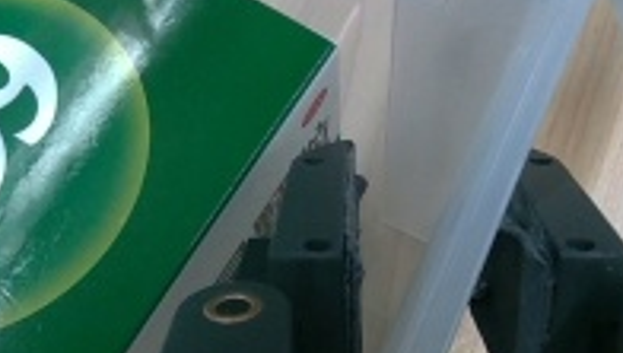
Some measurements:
[request] Which sits closer to the camera, pixel (576, 141) or pixel (217, 351), in this frame? Answer in a sentence.
[reply] Between pixel (576, 141) and pixel (217, 351), the lens is nearest to pixel (217, 351).
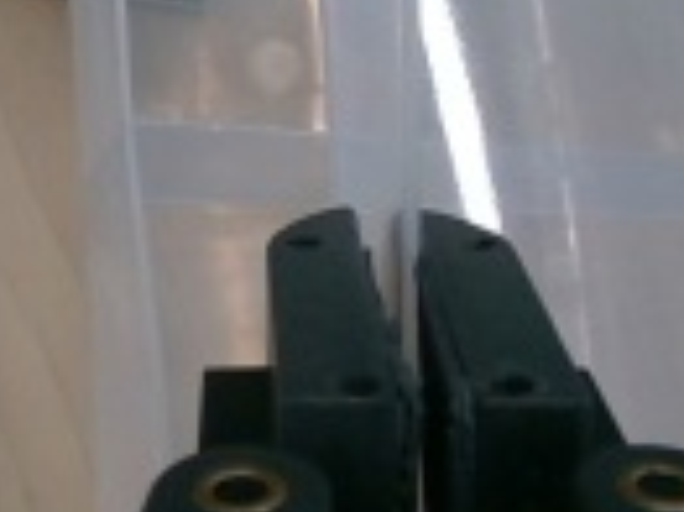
[request] Which sits closer to the camera, pixel (524, 357) or pixel (28, 117), in this frame? Answer in a sentence.
[reply] Between pixel (524, 357) and pixel (28, 117), the lens is nearest to pixel (524, 357).
